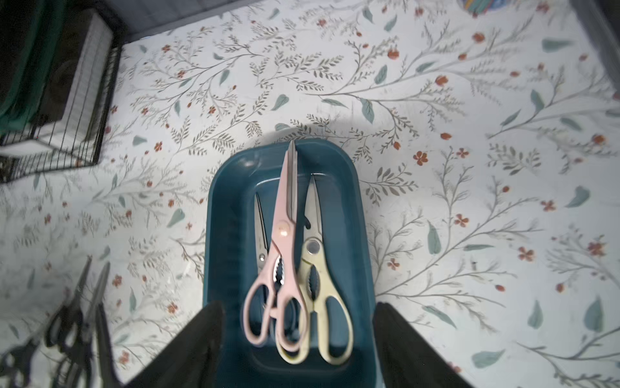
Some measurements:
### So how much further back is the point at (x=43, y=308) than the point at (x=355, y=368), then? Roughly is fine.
12 centimetres

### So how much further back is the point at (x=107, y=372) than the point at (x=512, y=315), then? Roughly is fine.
7 centimetres

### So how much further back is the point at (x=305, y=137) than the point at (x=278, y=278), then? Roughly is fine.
6 centimetres

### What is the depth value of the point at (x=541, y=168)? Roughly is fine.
24 centimetres

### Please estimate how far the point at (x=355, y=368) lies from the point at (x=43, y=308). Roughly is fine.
48 centimetres

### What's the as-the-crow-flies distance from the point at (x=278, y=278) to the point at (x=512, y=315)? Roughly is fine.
24 centimetres

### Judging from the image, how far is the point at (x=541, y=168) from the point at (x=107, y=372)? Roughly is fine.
59 centimetres

